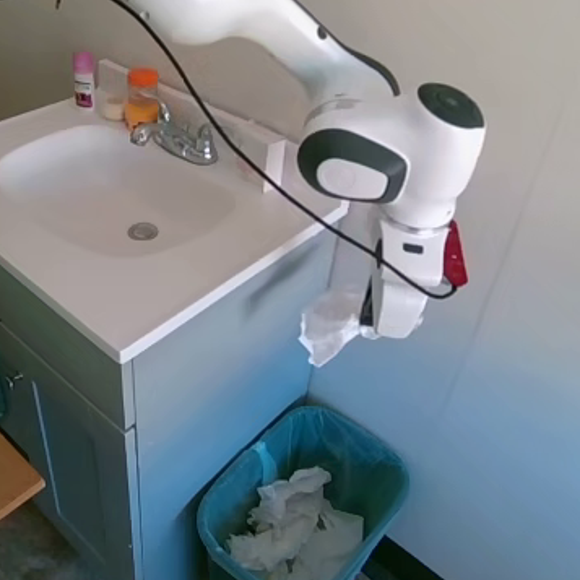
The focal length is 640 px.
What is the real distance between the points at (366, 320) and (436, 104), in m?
0.33
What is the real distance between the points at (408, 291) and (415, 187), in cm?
11.0
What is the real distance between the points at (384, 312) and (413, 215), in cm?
10.8
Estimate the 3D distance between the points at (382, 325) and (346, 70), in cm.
27.5
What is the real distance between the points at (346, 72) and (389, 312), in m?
0.26
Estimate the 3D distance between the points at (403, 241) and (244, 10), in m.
0.28
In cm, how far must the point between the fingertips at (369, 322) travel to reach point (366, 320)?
1.9
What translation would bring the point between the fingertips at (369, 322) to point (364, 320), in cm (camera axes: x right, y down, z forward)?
-1.0, -0.4, -1.6
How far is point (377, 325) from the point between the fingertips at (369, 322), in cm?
15.2
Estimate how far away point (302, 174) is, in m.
0.64
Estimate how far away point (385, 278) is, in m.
0.67
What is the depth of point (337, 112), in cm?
62.3
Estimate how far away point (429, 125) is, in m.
0.59
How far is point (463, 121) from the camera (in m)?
0.58
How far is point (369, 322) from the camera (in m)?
0.82
